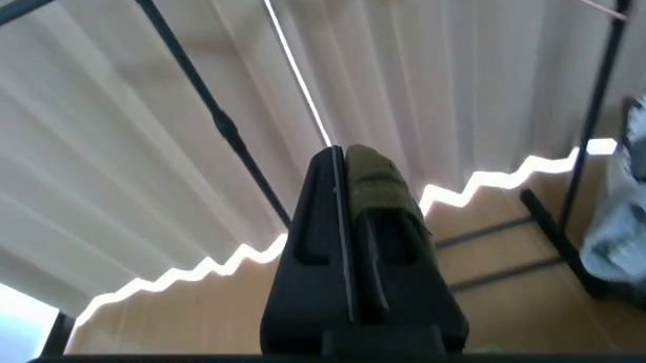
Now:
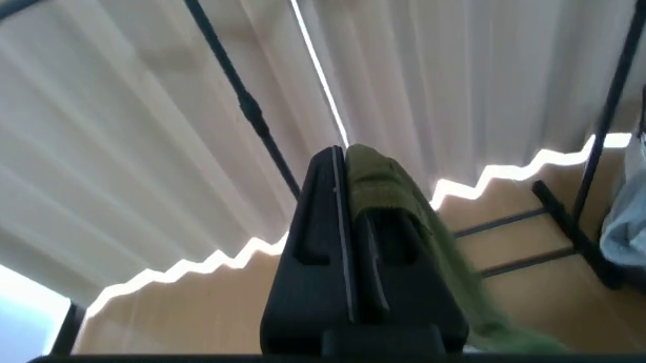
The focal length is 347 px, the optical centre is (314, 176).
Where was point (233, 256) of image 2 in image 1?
[222, 263]
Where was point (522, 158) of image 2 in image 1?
[510, 164]
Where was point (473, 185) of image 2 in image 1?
[460, 192]
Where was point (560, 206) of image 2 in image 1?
[547, 215]
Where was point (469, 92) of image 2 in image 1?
[453, 101]
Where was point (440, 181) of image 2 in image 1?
[427, 188]
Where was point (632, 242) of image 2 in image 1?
[613, 259]
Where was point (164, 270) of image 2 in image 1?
[154, 279]
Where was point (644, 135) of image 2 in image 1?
[624, 148]
